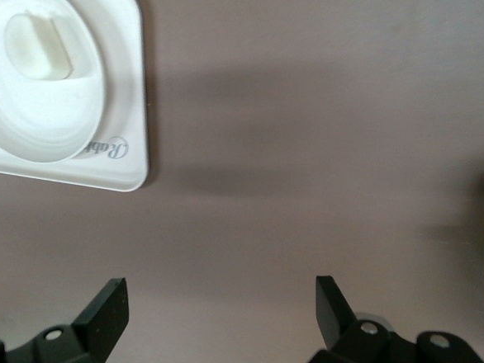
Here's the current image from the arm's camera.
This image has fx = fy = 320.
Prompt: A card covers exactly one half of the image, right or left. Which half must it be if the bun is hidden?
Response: left

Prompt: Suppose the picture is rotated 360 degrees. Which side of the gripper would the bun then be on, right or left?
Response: left

